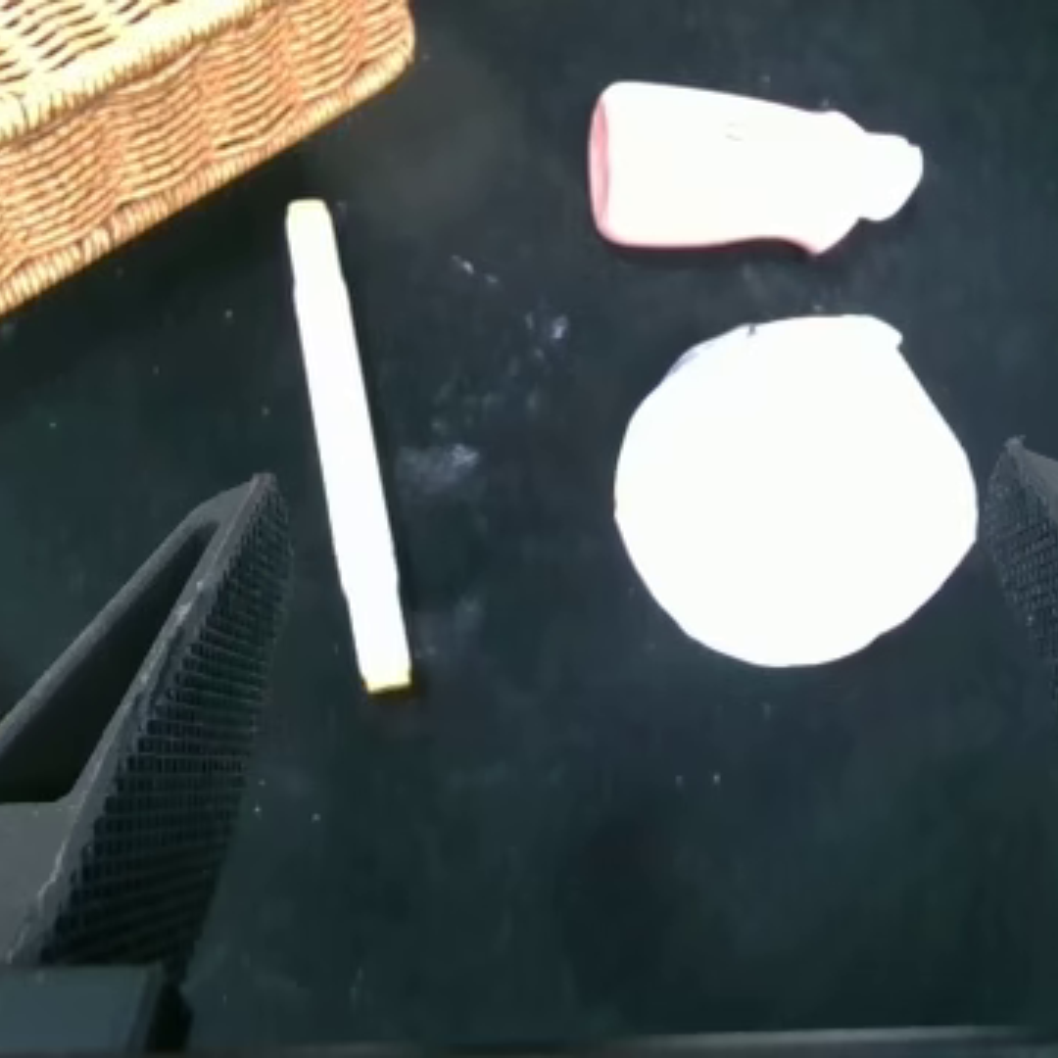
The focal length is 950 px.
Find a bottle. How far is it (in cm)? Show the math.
Position in the image: (742, 168)
Endpoints: (752, 240), (757, 99)
Apparent size = √((757 - 752)² + (240 - 99)²) = 141 px
True size ≈ 4.9 cm
Depth = focal length × true size / apparent size = 950 × 4.9 / 141 = 33.0 cm
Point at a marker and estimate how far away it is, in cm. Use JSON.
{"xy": [345, 442], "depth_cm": 27.5}
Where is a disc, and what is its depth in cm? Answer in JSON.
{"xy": [792, 501], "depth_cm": 27.3}
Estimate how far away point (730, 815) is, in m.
0.28
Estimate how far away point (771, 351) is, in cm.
28.8
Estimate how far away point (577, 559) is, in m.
0.29
